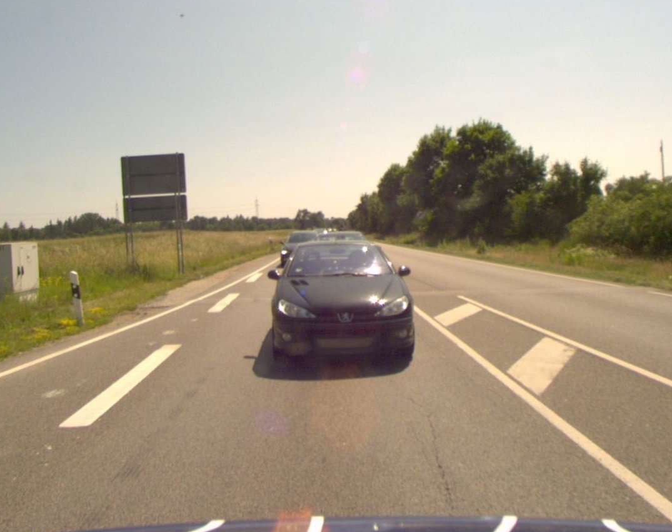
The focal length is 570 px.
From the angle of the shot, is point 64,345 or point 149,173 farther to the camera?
point 149,173

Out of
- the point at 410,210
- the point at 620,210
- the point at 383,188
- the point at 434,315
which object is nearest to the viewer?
the point at 434,315

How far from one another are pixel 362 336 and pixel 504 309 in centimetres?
596

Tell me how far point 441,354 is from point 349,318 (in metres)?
1.93

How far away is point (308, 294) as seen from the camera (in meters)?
6.71

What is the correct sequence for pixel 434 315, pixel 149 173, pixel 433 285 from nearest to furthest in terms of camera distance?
1. pixel 434 315
2. pixel 433 285
3. pixel 149 173

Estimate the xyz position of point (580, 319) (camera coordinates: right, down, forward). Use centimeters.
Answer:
(419, 88, 997)

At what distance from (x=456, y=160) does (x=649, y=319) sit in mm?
39231

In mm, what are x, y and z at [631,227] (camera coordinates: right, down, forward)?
(10777, -1479, 21086)

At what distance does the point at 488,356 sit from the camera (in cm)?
726

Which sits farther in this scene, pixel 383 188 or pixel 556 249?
pixel 383 188

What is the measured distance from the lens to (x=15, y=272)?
12.2 metres

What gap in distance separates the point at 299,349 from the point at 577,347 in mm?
3928

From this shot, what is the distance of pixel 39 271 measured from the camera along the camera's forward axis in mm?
16016

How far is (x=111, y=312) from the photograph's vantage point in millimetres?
12338

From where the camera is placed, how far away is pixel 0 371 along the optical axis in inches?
288

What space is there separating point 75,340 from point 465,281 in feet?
36.3

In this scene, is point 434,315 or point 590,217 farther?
point 590,217

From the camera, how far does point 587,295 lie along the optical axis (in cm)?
1292

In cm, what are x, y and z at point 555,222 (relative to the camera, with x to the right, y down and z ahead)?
(1170, -238, 3070)

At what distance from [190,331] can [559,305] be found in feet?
23.6

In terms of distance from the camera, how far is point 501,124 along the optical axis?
156 feet

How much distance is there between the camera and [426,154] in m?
53.4
